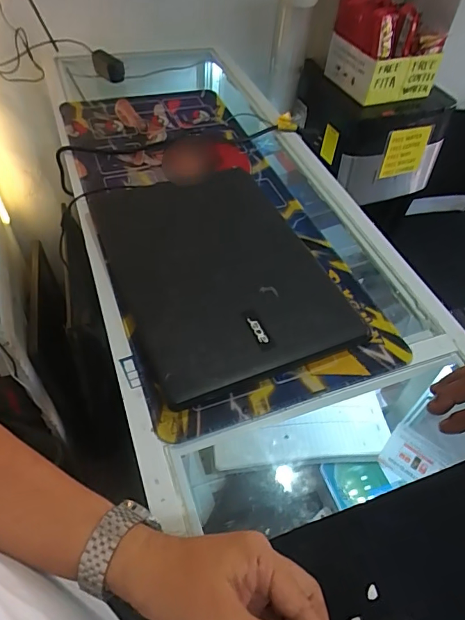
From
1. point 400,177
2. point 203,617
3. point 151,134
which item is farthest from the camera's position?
point 400,177

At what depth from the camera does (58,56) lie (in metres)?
0.943

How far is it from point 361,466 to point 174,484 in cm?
31.1

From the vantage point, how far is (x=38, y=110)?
1.004 meters

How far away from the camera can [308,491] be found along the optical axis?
1.929ft

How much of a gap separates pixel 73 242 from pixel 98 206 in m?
0.355

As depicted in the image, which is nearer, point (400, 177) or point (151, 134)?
point (151, 134)

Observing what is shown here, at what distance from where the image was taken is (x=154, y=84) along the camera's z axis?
1.042 m

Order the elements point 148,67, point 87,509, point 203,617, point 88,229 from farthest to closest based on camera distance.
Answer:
point 148,67
point 88,229
point 87,509
point 203,617

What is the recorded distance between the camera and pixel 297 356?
1.514 ft

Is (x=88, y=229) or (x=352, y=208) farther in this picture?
(x=352, y=208)

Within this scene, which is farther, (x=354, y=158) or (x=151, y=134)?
(x=354, y=158)

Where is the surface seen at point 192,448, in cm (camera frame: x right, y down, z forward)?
(-3.8, 13.3, 41.9)

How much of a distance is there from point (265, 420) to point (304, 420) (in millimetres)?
192

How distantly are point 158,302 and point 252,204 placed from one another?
218 mm

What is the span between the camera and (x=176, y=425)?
0.426m

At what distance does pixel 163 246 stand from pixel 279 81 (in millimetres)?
683

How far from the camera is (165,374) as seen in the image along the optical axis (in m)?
0.433

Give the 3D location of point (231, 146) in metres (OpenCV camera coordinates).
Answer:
(-0.002, -0.279, 0.749)

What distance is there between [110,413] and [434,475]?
96.1 centimetres

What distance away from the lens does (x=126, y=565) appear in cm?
29.4

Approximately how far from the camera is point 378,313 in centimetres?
53.8

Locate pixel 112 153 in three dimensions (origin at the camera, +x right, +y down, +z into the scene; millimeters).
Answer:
(-191, -251, 707)
